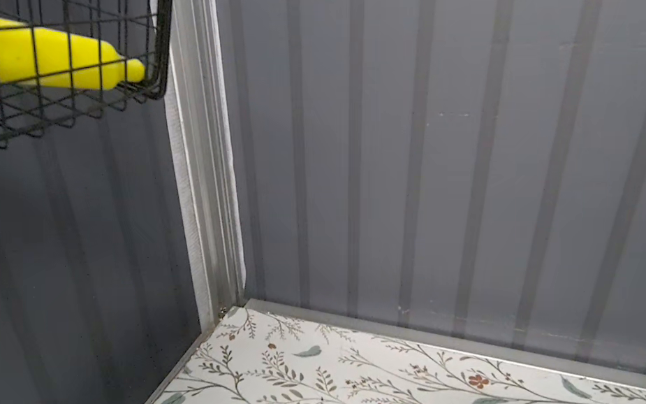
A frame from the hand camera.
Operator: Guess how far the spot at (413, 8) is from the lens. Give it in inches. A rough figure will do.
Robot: I'd estimate 16 in.
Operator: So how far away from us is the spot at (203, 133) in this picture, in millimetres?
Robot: 473 mm from the camera.
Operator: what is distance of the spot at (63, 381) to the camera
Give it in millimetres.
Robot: About 344 mm from the camera.
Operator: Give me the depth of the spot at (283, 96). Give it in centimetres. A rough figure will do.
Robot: Looks like 46 cm.
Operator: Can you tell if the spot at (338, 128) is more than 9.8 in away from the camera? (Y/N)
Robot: Y
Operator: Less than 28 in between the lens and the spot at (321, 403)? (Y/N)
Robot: Y
